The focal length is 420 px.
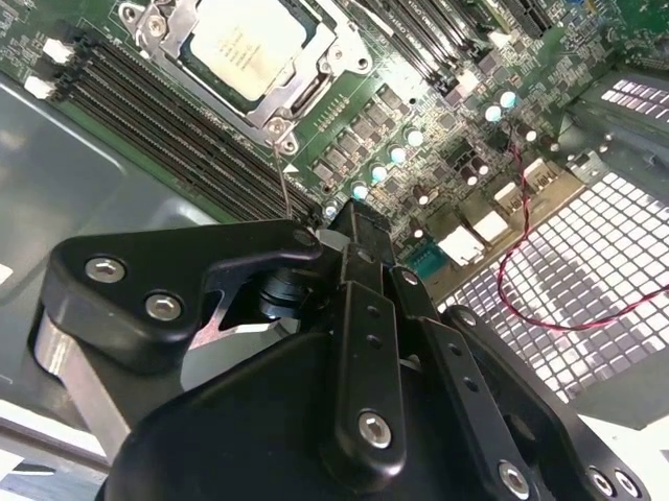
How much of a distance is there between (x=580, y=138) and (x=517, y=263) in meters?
0.077

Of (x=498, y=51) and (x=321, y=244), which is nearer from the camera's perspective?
(x=321, y=244)

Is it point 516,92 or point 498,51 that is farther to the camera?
point 516,92

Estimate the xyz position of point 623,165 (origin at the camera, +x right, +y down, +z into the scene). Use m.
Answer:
(0.138, -0.039, 0.195)

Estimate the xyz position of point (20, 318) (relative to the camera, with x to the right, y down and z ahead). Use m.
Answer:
(-0.099, 0.023, 0.130)

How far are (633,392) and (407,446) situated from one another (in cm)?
11.0

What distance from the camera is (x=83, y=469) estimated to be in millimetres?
119

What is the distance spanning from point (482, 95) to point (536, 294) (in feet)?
0.347

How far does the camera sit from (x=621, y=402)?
0.448 ft

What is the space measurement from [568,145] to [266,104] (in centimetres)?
16.4

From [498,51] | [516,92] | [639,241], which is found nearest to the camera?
[639,241]

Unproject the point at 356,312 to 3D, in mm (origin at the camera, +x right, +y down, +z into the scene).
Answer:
(5, 14, 92)

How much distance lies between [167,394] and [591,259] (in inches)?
7.13

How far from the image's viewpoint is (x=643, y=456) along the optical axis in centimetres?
12.5

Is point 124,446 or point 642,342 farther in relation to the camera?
point 642,342

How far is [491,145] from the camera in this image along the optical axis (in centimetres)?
22.9

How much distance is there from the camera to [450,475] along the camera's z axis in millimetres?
70

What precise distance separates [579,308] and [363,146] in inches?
5.14

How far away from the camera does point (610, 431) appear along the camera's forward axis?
0.126 meters

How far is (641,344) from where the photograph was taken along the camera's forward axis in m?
0.147

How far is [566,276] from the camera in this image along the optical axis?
186 mm

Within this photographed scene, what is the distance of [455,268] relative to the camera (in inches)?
9.72

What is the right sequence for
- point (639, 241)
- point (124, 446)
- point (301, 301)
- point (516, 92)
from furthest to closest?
point (516, 92), point (639, 241), point (301, 301), point (124, 446)
